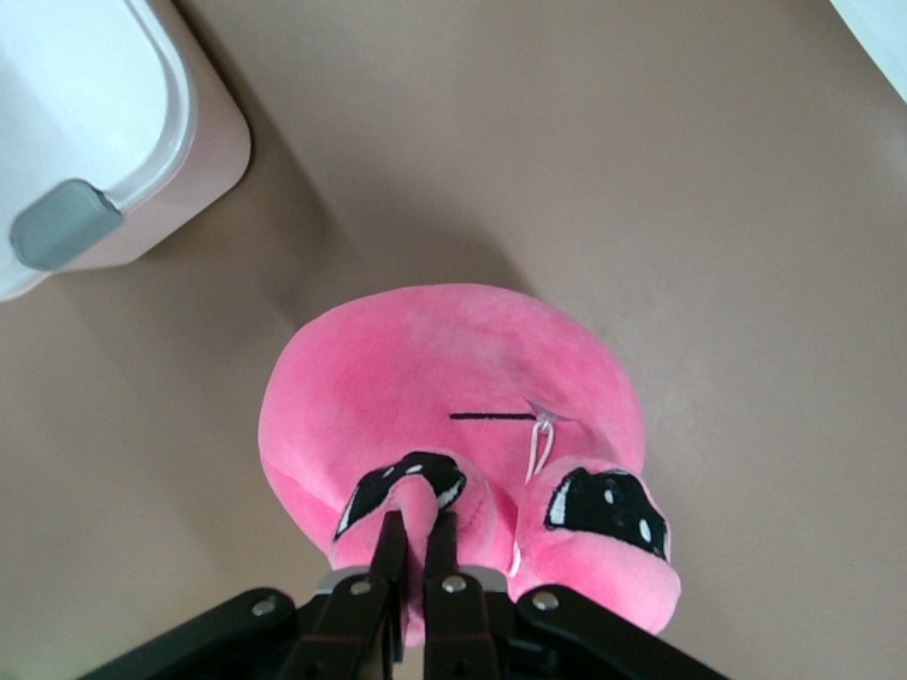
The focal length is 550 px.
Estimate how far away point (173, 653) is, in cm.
9.6
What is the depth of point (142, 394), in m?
0.518
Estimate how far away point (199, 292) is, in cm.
49.8
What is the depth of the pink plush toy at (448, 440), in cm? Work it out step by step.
Real size ≈ 15.2 cm
Endpoints: (263, 413), (641, 470)
Size in pixels = √((641 - 263)² + (470 - 413)²) = 382 px
Depth = focal length · real size / size in pixels = 550 · 15.2 / 382 = 21.9 cm
